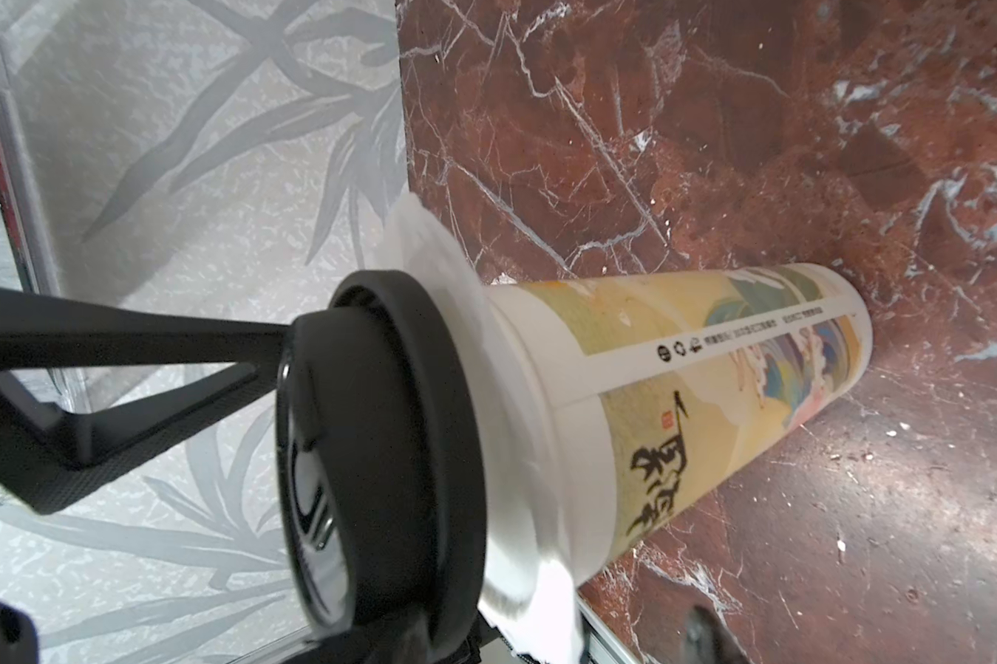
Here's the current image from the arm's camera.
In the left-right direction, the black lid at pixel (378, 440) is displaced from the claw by 3.2cm left.
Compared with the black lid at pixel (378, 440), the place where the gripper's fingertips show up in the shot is lower.
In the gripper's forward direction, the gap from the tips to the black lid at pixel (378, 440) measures 1.1cm.
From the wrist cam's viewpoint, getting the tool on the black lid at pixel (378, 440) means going up.
